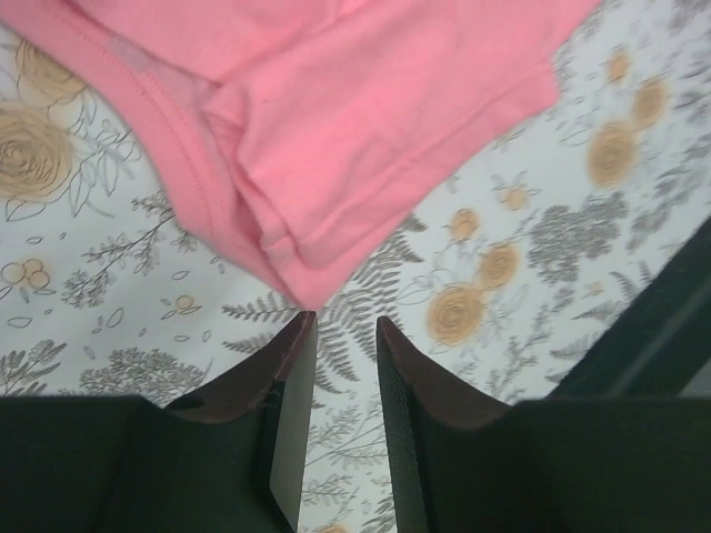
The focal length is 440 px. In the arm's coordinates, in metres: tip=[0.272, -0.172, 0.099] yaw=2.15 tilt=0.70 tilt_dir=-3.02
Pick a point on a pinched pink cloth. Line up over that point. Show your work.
Pinched pink cloth: pixel (297, 122)
Where the gripper would land: (290, 268)
Offset right in the image ≈ 0.002 m
Offset up in the image ≈ 0.069 m
Image right, in the arm's axes = (cos(yaw), sin(yaw)) = (cos(2.15), sin(2.15)) = (-0.547, 0.837)
Image up, in the arm's axes = (-sin(yaw), cos(yaw)) = (-0.837, -0.547)
Move = offset right · image right + offset up · image up = 0.002 · (-0.547, 0.837) + 0.069 · (-0.837, -0.547) = (-0.059, -0.036) m
Target = tip + move = (0.272, -0.172) + (-0.059, -0.036) = (0.213, -0.208) m
Distance to move = √((-0.059)² + (-0.036)²) = 0.069 m
Lined up to begin with (within 0.02 m)? 0.069 ≥ 0.02, so no
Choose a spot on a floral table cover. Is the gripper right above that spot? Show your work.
Floral table cover: pixel (522, 258)
Where the gripper would land: (290, 268)
Offset right in the image ≈ 0.153 m
Offset up in the image ≈ -0.008 m (measured parallel to the ground, though from here the point appears above the landing spot)
Image right, in the arm's axes = (cos(yaw), sin(yaw)) = (cos(2.15), sin(2.15)) = (-0.547, 0.837)
Image up, in the arm's axes = (-sin(yaw), cos(yaw)) = (-0.837, -0.547)
Move = offset right · image right + offset up · image up = 0.153 · (-0.547, 0.837) + (-0.008) · (-0.837, -0.547) = (-0.077, 0.132) m
Target = tip + move = (0.272, -0.172) + (-0.077, 0.132) = (0.195, -0.040) m
Distance to move = √((-0.077)² + 0.132²) = 0.153 m
Lined up (within 0.02 m)? 0.153 ≥ 0.02, so no
